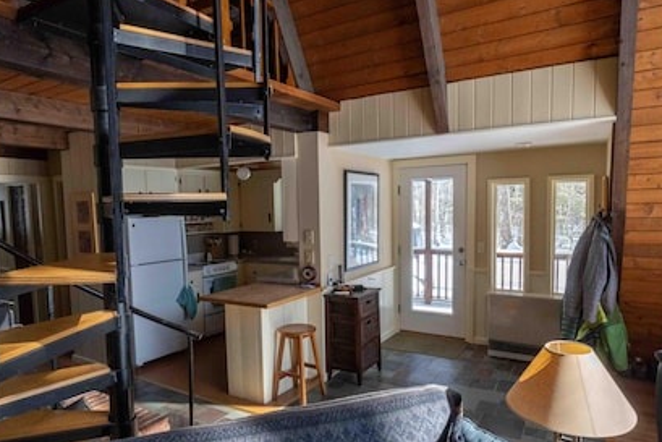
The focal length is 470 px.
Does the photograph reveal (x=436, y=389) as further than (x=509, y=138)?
No

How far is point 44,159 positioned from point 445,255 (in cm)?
448

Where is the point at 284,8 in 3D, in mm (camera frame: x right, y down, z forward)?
(-344, -1523, 3499)

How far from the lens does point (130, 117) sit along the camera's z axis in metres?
3.90

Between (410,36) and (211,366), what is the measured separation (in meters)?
3.39

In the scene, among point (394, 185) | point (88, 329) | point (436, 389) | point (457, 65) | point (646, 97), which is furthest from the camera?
point (394, 185)

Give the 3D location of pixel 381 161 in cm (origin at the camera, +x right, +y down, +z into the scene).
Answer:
(55, -65, 533)

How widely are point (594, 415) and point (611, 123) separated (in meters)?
2.43

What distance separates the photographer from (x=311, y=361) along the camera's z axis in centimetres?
405

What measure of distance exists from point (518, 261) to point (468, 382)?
1.58 m

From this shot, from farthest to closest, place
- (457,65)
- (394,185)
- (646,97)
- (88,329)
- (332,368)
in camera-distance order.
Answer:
1. (394,185)
2. (332,368)
3. (457,65)
4. (646,97)
5. (88,329)

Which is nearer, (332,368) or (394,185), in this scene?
(332,368)

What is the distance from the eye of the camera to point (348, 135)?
4.14 m

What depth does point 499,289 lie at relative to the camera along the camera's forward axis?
5.13 meters

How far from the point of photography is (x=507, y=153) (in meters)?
5.01

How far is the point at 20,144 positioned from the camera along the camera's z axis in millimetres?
4091

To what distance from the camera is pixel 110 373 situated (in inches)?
66.6

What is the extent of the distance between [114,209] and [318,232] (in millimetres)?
2595

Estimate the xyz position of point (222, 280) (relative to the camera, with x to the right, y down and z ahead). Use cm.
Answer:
(-133, 74, 570)

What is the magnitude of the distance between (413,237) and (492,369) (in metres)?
1.77

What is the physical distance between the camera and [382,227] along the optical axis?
5.42 m

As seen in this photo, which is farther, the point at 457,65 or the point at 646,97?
the point at 457,65

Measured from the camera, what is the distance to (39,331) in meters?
1.64
